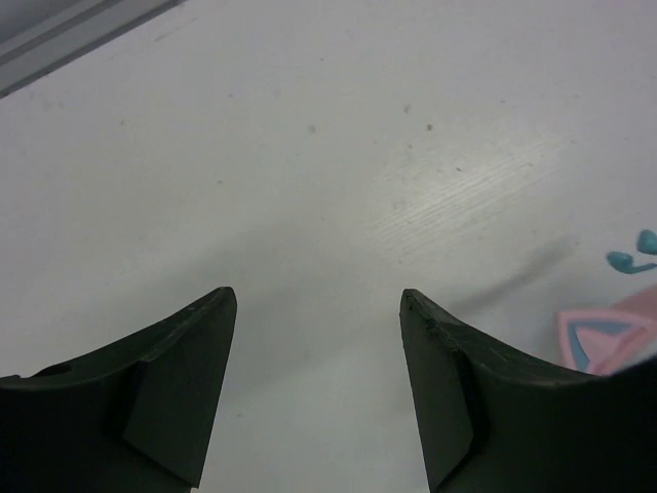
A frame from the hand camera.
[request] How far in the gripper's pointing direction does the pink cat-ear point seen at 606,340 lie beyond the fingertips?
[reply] 82 mm.
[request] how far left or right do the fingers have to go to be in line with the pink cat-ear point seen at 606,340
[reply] 263 mm right.
